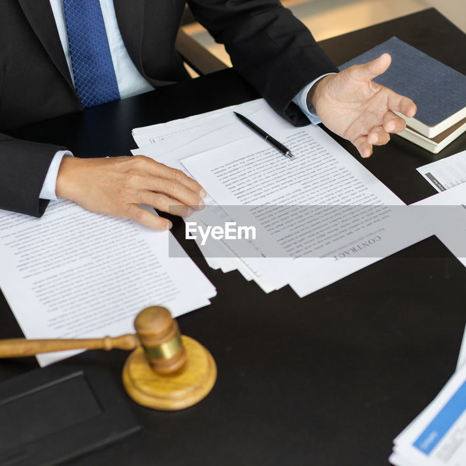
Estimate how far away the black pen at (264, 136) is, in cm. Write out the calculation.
Edges: (234, 112), (293, 157)
Real size across the view ≈ 15.6 cm
Size in pixels = sqrt((293 - 234)^2 + (157 - 112)^2) = 74 px
Focal length ≈ 610 px
Distance = focal length * real size / size in pixels = 610 * 15.6 / 74 = 128.6 cm
